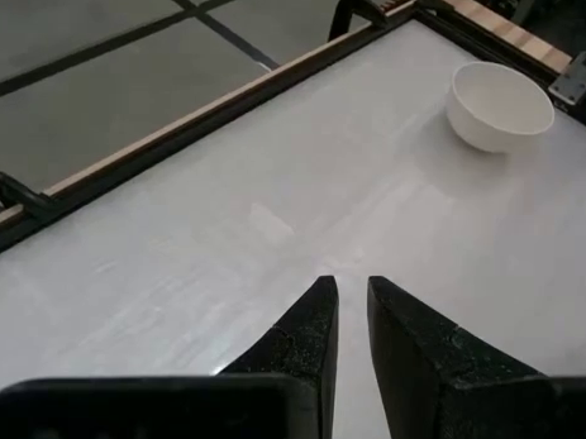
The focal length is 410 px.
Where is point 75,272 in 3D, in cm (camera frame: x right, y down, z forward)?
(-21.6, 5.3, 41.7)

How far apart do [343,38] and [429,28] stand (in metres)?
0.21

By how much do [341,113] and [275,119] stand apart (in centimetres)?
10.3

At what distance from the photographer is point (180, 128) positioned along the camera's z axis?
53.3 cm

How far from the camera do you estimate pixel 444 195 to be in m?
0.55

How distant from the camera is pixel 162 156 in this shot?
51.3 centimetres

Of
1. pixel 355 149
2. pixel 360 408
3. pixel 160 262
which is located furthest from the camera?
pixel 355 149

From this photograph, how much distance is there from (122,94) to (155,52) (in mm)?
348

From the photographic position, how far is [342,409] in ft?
1.24

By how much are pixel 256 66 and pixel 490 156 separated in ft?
5.71

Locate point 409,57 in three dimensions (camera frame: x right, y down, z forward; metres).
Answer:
(0.211, -0.294, 0.733)

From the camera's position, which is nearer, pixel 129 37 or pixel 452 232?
pixel 452 232

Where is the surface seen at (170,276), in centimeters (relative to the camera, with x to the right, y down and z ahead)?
(-12.6, 5.9, 43.0)

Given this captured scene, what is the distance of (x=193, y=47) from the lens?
7.031 feet

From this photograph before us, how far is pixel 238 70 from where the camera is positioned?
2.09m

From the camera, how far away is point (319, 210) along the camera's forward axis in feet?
1.66

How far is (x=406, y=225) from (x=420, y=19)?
52.0 centimetres

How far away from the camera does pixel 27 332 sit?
38.0 cm

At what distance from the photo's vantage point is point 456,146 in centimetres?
61.5

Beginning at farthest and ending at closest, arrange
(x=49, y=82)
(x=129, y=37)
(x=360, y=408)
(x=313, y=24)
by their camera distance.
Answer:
(x=313, y=24), (x=129, y=37), (x=49, y=82), (x=360, y=408)

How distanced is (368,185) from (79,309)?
14.25 inches

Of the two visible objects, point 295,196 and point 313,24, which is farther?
point 313,24

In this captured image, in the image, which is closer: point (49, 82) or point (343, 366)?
point (343, 366)
